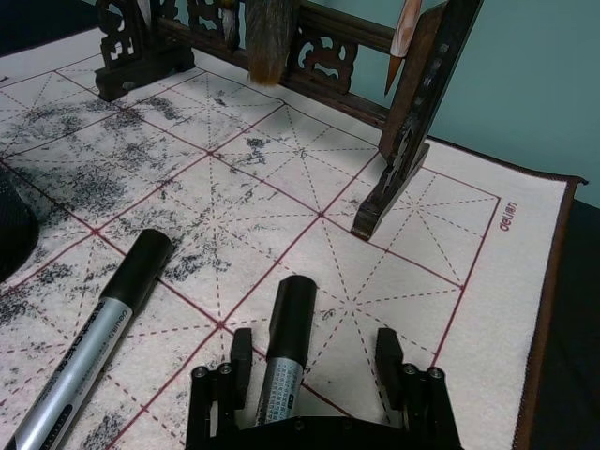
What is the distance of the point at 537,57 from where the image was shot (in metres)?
0.259

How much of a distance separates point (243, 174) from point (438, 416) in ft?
0.650

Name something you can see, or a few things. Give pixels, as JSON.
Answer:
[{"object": "water-based marker", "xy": [288, 323]}]

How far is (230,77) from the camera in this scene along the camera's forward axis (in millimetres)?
363

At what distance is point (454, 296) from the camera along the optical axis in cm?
21.0

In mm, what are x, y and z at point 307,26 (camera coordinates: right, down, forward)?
(4, -124, 227)

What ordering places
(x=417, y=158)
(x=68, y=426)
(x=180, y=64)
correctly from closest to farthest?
(x=68, y=426), (x=417, y=158), (x=180, y=64)

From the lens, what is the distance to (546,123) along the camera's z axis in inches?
11.00

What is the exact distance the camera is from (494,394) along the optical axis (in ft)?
0.569

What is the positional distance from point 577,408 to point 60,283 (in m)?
0.267

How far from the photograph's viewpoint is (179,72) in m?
0.360

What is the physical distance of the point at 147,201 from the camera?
9.48 inches

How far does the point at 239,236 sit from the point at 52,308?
0.104m

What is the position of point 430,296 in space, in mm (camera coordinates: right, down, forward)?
(74, 41, 209)

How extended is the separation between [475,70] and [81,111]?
1.045ft

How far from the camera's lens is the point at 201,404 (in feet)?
0.406

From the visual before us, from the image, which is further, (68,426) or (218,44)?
(218,44)
